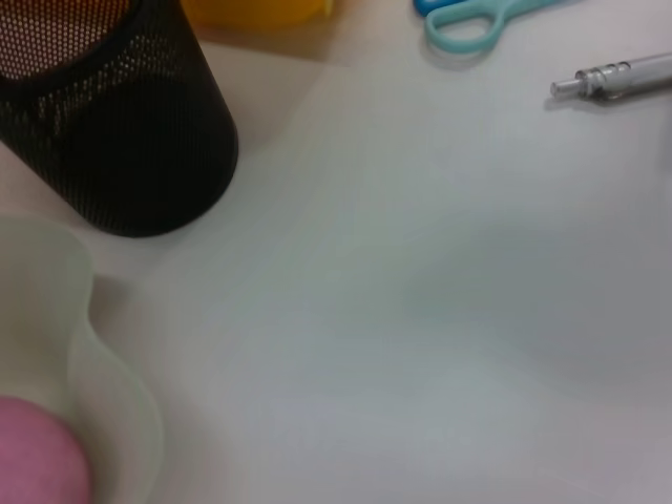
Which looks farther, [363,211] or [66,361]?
[363,211]

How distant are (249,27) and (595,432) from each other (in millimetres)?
225

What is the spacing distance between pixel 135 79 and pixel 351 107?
11.1cm

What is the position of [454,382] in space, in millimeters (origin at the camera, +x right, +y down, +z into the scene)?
(45, 47, 232)

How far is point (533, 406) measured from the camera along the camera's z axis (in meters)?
0.226

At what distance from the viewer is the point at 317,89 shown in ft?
0.952

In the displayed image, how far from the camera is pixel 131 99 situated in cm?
20.2

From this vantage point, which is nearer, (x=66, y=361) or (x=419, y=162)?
(x=66, y=361)

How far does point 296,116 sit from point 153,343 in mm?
116

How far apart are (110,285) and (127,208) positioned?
0.119ft

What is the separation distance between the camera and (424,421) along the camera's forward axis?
0.228 meters

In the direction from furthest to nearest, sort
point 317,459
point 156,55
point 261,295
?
point 261,295 > point 317,459 > point 156,55

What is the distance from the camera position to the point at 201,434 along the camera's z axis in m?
0.236

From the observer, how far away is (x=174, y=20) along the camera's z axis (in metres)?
0.206

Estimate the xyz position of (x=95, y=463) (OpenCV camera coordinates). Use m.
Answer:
(-0.081, 0.073, 0.224)

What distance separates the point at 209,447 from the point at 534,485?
0.374ft

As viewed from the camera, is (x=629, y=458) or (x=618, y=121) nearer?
(x=629, y=458)

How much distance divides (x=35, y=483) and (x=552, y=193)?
21.0cm

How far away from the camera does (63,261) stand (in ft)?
0.716

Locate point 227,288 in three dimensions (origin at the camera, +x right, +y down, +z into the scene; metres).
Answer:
(-0.041, 0.014, 0.257)

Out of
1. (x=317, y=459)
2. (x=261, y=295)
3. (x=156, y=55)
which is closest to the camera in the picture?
(x=156, y=55)

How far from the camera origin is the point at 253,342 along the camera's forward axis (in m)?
0.247

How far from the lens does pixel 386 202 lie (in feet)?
0.866
